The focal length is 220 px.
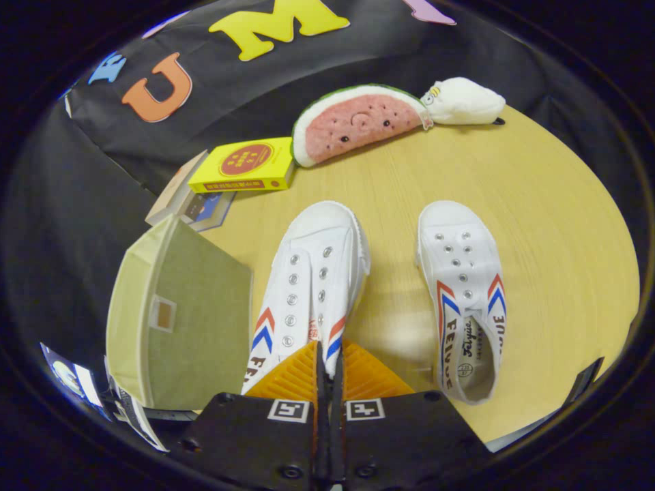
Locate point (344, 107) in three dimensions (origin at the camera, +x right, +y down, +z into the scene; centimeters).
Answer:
(3.1, -30.0, 33.5)

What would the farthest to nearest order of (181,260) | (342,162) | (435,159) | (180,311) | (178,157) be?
1. (178,157)
2. (342,162)
3. (435,159)
4. (181,260)
5. (180,311)

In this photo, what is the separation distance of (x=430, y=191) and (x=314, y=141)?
0.24 meters

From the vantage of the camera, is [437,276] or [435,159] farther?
[435,159]

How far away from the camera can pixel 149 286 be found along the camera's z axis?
17.4 cm

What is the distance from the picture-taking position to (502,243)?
0.20m

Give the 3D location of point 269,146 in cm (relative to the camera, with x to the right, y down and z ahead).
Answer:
(-14.6, -28.5, 48.5)

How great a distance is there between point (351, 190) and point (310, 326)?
0.30 meters

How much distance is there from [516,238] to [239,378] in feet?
1.37

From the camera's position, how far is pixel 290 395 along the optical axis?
3.04 inches

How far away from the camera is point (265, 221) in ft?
1.40

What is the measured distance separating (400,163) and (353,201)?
129 mm

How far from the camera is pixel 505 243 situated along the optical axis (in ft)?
0.66

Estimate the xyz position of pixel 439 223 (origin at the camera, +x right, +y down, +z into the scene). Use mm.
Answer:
(117, -27, 209)

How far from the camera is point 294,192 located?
0.44 meters

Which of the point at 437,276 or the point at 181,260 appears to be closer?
the point at 437,276

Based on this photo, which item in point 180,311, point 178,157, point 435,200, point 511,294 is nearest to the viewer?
point 511,294

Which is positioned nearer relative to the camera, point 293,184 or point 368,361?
point 368,361

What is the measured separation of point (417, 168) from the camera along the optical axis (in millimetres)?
338

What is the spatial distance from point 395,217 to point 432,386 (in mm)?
252

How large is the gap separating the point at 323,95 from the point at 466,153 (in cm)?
48.5

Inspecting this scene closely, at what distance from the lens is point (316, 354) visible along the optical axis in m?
0.12

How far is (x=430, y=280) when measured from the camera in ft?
0.63
